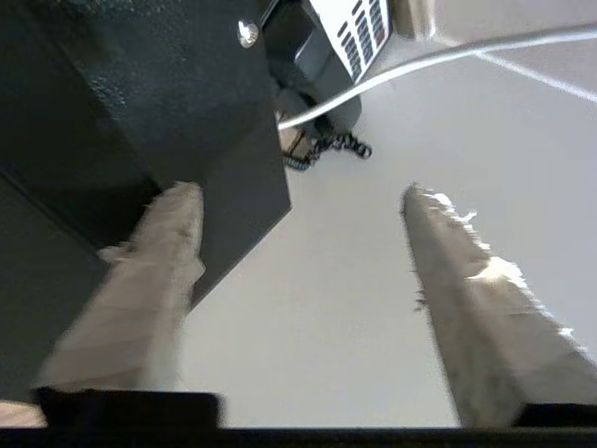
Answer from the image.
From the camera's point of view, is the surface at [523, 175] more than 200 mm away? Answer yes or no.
Yes
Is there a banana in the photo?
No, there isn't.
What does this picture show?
Two gripper fingers with worn, pale coverings reach over a plain light grey surface, with a black panel-like object, a white cable and a dark coiled cord nearby.
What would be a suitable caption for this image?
A gripper with ragged pale fingers beside a black object and a white cable.
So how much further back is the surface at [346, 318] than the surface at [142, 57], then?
Approximately 340 mm
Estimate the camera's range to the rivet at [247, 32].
Approximately 140 mm
